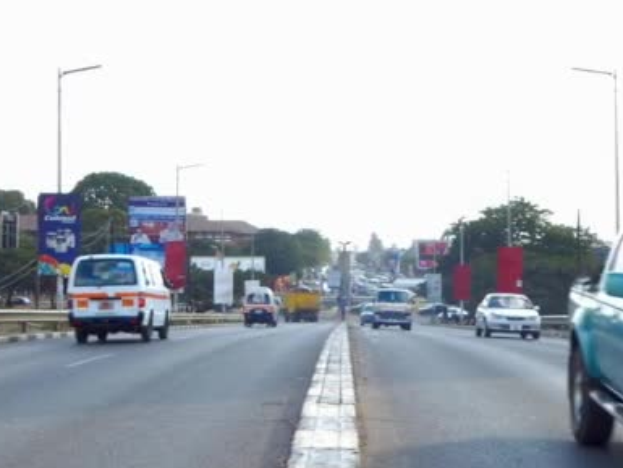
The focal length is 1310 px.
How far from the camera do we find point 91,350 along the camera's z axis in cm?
2516

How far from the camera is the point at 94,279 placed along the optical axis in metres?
28.5

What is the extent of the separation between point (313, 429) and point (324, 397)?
270 cm

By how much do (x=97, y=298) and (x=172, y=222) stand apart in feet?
118

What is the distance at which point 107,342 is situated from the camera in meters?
29.6

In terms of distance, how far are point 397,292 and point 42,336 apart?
24.2 meters

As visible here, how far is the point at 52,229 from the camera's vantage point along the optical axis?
1582 inches

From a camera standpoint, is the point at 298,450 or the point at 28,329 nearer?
the point at 298,450

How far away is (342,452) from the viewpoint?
932 cm

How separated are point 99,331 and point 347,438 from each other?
19.3m

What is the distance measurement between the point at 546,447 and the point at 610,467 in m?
1.04

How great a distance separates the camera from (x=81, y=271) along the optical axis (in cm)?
2877

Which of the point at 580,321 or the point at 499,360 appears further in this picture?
the point at 499,360

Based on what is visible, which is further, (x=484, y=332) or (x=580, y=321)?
(x=484, y=332)

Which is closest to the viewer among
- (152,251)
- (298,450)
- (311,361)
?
(298,450)

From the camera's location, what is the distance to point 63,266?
132 feet

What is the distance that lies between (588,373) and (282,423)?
3.08 meters

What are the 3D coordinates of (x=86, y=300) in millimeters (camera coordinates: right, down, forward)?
(-4848, 1431, 28440)

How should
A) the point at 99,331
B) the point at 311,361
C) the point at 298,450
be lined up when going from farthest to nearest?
the point at 99,331 → the point at 311,361 → the point at 298,450

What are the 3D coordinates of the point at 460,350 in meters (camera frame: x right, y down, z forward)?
(3.00, 2.35, 26.40)

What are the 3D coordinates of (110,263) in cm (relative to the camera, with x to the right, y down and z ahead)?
(-437, 63, 2871)

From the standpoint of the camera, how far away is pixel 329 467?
8704 millimetres

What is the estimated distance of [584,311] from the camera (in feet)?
33.7
